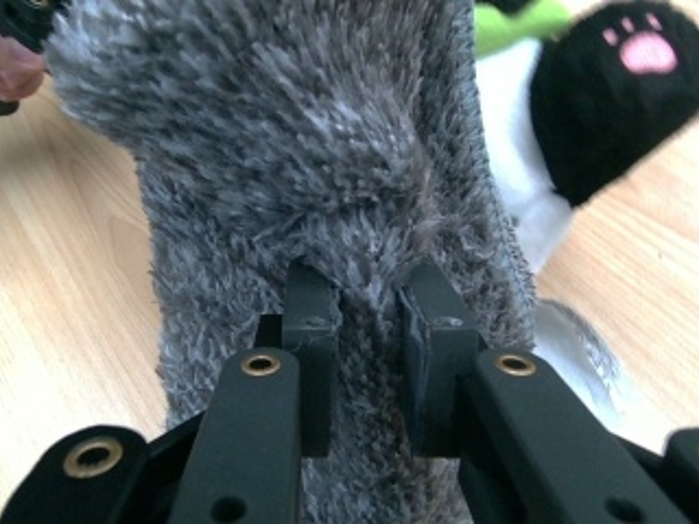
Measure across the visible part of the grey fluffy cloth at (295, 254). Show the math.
Actual span ≈ 8.6 cm
Edge pixels: (157, 285), (500, 210)
Span in pixels = √((500 - 157)² + (285 - 210)²) = 351 px
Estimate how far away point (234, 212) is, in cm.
9.6
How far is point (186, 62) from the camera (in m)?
0.078
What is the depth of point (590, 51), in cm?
13.5
